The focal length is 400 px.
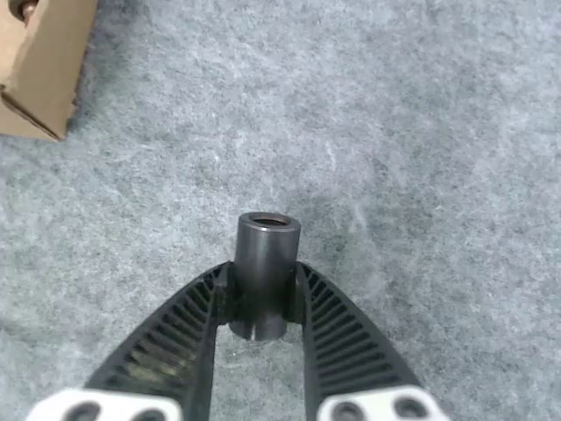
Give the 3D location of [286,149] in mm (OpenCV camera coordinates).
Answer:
(4, -25, 171)

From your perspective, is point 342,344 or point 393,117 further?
point 393,117

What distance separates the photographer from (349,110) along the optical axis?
175 millimetres

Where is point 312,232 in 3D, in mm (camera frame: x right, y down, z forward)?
(15, 11, 165)

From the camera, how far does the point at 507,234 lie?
0.554 feet

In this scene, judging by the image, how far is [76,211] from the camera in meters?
0.162

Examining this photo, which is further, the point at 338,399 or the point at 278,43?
the point at 278,43

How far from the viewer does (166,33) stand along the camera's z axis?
0.577ft

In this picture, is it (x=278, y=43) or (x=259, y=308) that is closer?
(x=259, y=308)

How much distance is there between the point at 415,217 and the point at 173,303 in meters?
0.108

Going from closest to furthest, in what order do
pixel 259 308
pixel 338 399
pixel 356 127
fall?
1. pixel 338 399
2. pixel 259 308
3. pixel 356 127

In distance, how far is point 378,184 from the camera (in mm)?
170

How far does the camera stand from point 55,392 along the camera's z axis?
0.149 m

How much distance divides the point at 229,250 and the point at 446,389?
101 mm

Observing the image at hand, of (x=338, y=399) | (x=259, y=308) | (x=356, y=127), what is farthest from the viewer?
(x=356, y=127)

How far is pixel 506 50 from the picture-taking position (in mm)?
185

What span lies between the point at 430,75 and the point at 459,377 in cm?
12.9

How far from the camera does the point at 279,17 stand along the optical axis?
180 millimetres

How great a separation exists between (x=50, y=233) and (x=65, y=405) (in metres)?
0.108

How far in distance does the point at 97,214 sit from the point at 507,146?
0.584 ft

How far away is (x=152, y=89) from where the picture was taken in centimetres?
17.2

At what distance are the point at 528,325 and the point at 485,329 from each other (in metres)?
0.018

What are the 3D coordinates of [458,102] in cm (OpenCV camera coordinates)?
(8.2, -4.7, 17.9)
